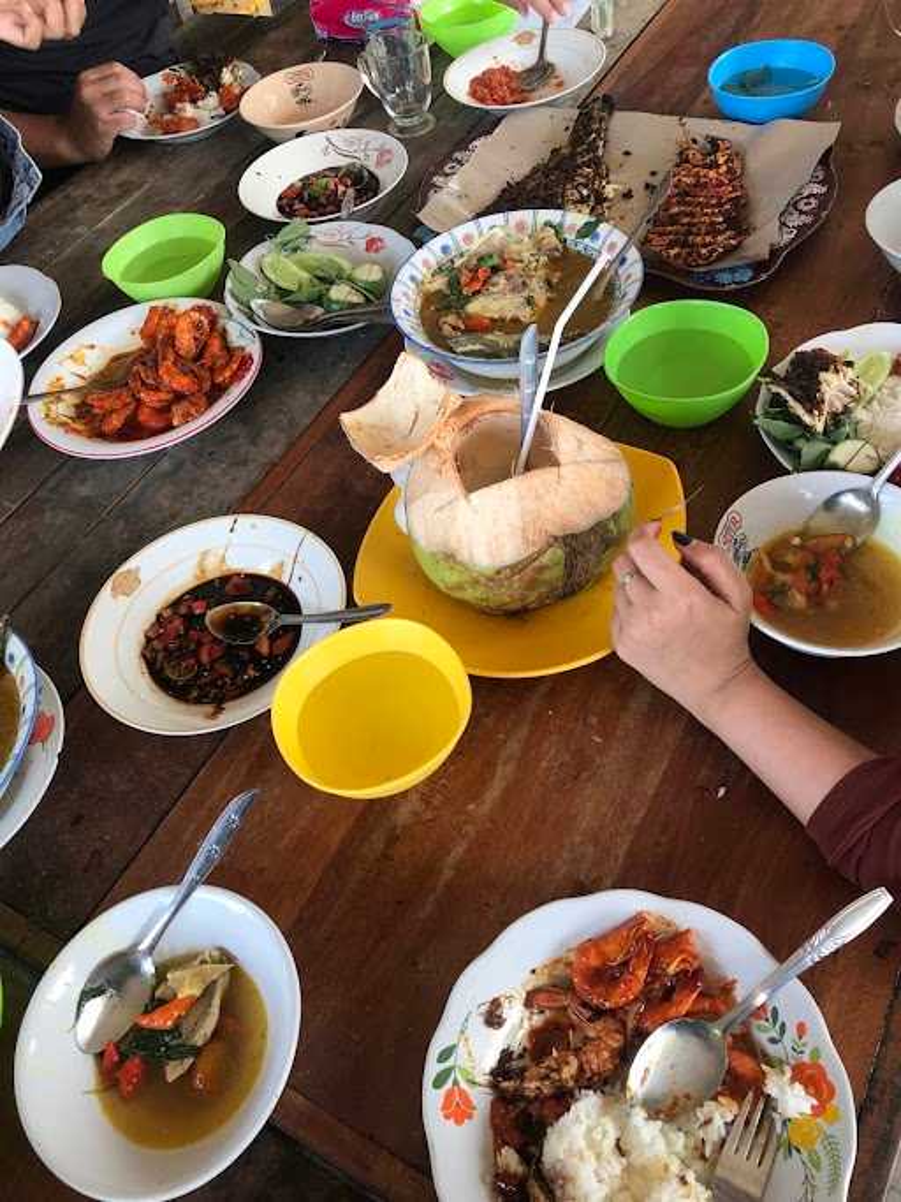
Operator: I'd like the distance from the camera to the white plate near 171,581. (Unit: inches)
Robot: Approx. 37.2 in.
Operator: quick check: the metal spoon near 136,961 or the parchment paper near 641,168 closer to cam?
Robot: The metal spoon.
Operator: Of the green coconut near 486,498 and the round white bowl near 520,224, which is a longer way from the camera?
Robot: The round white bowl.
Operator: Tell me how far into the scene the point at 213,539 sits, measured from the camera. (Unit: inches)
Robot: Approx. 37.7 in.
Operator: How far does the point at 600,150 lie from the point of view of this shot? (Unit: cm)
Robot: Approx. 121.2 cm.
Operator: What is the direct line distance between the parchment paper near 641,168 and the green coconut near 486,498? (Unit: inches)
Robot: Approx. 22.4 in.
